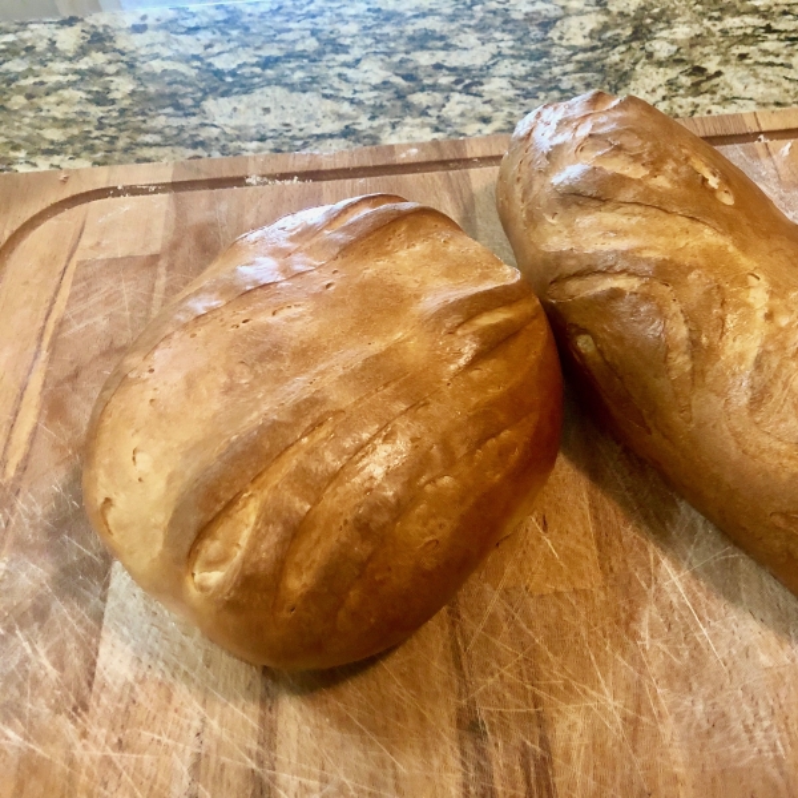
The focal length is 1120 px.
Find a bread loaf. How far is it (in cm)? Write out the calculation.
Pixel: (327, 431)
Opposite edges: (152, 591), (507, 267)
Apparent size = sqrt((507 - 152)^2 + (591 - 267)^2) = 481 px
True size ≈ 20.0 cm
Depth = focal length * true size / apparent size = 1120 * 20.0 / 481 = 46.6 cm
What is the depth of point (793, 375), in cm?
47.4
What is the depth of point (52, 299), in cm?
61.4
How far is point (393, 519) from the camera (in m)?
0.453
